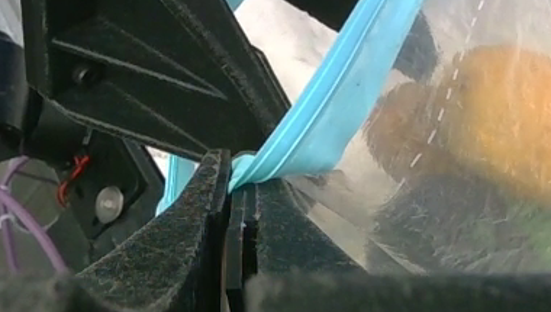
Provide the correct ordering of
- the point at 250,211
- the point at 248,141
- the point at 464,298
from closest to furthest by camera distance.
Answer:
the point at 464,298
the point at 250,211
the point at 248,141

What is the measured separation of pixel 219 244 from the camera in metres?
0.097

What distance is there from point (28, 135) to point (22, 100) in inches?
1.43

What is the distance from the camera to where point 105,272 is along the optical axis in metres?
0.078

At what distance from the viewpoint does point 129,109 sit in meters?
0.175

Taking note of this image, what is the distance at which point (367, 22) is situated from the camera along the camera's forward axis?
0.443 feet

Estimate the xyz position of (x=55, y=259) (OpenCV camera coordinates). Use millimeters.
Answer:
(-186, 86, 541)

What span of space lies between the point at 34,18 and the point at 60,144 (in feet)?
1.282

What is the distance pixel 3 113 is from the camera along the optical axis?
451mm

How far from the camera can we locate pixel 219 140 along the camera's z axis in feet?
0.549

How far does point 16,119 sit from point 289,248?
421mm

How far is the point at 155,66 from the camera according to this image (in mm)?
159

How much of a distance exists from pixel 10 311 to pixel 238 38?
0.120 metres

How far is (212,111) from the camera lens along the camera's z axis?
0.537 ft

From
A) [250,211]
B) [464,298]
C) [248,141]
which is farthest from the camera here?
[248,141]

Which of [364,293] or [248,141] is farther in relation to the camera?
[248,141]

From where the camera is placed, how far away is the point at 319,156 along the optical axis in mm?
130

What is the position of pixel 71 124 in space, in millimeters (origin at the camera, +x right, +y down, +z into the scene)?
(-172, -28, 527)

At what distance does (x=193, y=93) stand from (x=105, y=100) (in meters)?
0.028

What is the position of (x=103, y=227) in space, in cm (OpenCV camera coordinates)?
(-14.0, 5.7, 51.9)

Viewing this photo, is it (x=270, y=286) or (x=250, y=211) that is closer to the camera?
(x=270, y=286)

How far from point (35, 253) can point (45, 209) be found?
0.038 meters
